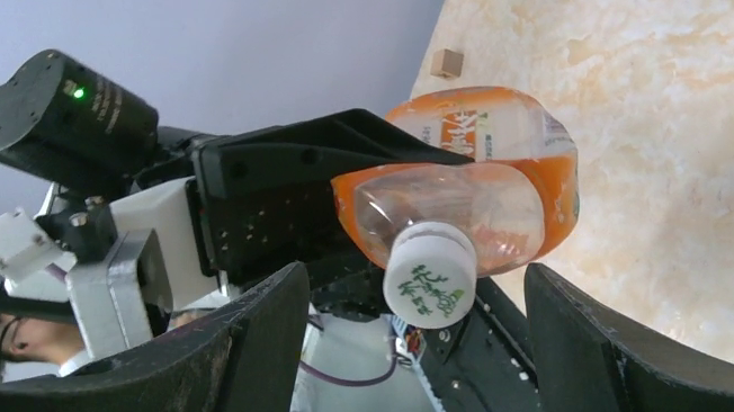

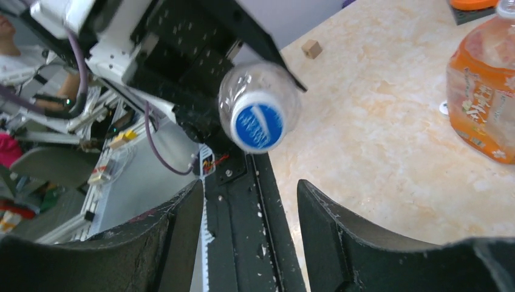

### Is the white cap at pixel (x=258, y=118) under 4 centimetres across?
Yes

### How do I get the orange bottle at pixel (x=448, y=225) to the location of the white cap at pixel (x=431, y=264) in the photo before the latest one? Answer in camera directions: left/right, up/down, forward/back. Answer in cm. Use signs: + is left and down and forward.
(0.6, 1.1, -1.9)

